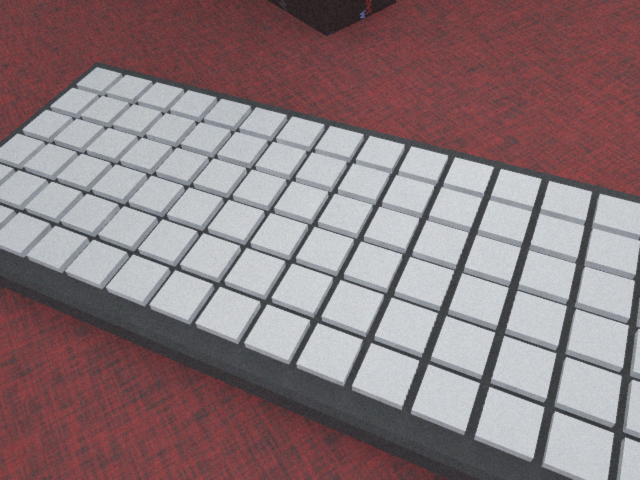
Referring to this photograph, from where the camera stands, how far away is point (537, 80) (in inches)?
11.56

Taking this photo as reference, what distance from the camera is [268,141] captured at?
0.827ft

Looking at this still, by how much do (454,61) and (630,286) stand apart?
0.17 metres

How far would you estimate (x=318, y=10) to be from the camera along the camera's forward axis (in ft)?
1.06

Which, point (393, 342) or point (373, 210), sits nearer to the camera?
point (393, 342)

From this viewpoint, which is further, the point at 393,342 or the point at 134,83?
the point at 134,83

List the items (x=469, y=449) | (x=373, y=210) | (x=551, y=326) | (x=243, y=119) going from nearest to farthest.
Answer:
(x=469, y=449) → (x=551, y=326) → (x=373, y=210) → (x=243, y=119)

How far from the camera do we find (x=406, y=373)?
0.569 feet

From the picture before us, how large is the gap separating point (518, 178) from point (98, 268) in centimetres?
16.5

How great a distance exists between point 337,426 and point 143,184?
131 millimetres

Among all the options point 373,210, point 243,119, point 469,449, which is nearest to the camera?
point 469,449

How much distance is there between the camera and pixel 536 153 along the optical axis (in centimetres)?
25.8

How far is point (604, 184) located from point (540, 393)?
0.388 feet

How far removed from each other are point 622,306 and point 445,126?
0.406 feet

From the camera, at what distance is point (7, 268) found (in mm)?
213

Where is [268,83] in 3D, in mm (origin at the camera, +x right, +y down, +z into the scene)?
(-28, -85, 305)

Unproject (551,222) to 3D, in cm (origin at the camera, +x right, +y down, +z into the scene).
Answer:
(8.6, -0.7, 20.9)

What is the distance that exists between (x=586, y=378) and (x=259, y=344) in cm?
10.1

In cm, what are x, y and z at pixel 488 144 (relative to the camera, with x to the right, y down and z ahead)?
(7.9, -4.5, 26.4)

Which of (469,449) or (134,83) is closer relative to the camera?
(469,449)

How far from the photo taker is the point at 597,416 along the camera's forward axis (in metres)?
0.16

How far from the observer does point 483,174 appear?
22.7 cm

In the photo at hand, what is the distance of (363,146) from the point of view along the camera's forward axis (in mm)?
247
